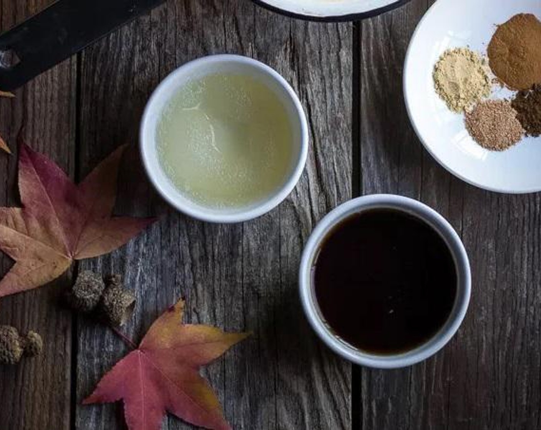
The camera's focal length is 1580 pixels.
Looking at this photo, what's the depth of the maple syrup in bowl?
83.2 centimetres
I'd like the distance from the camera to the pile of brown spice powder at 494,125.
86.1 centimetres
How far into the scene is the white bowl with dark liquid at 409,212, counting from the camera?
83.0 centimetres
What depth does the camera see the bowl of pale yellow liquid at 224,139 at?
84.2 centimetres
What depth does the camera see the spot at 7,100 at?
85.7 centimetres
What's the range from the camera to the spot at 349,189?
86.2 centimetres
